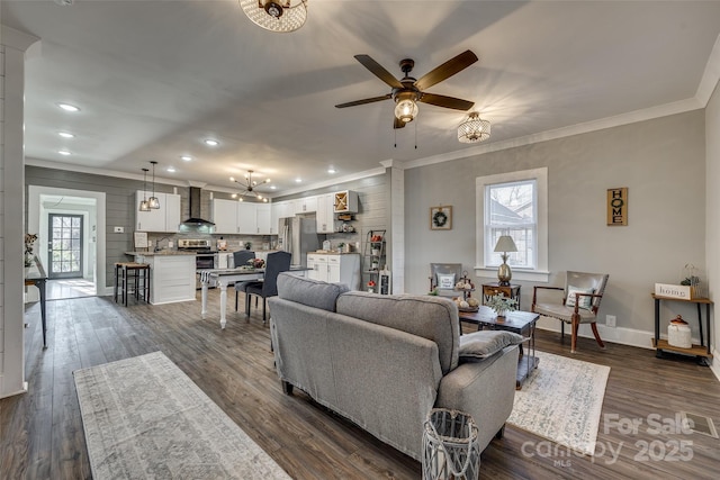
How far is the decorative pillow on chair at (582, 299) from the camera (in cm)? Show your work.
Edge pixels: (566, 295), (592, 300)
Real span ≈ 32.0 cm
Span in the image = √((592 − 566)² + (300 − 295)²) = 26 px
Focal length ≈ 300 px
Distance from the camera = focal length × real span ÷ span in the image = 300 × 32.0 ÷ 26 = 369.2 cm
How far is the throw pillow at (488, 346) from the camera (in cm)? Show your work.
Edge pixels: (459, 340), (526, 340)
Real span ≈ 36.1 cm
Span in the image = 526 − 459 = 67 px
Distance from the camera = focal length × real span ÷ span in the image = 300 × 36.1 ÷ 67 = 161.6 cm
